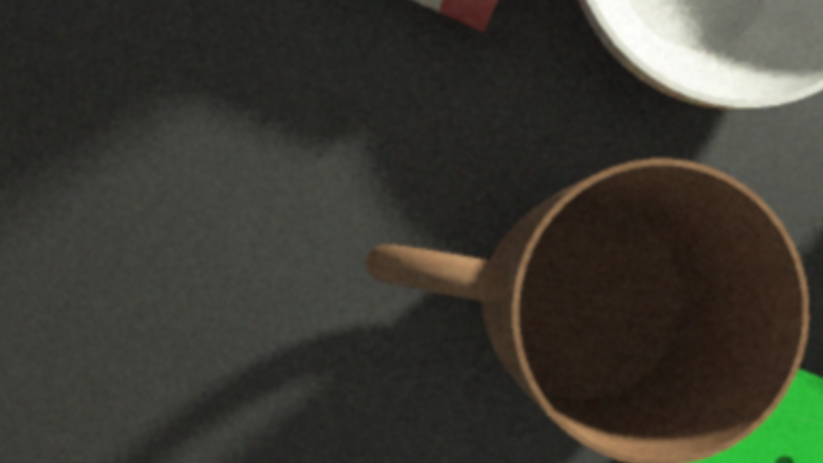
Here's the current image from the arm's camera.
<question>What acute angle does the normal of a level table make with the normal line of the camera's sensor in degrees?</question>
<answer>3</answer>
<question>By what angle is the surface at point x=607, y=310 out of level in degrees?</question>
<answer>0</answer>
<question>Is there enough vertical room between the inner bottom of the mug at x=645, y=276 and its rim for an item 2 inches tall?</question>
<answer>yep</answer>
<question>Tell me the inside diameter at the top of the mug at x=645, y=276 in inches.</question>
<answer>3</answer>
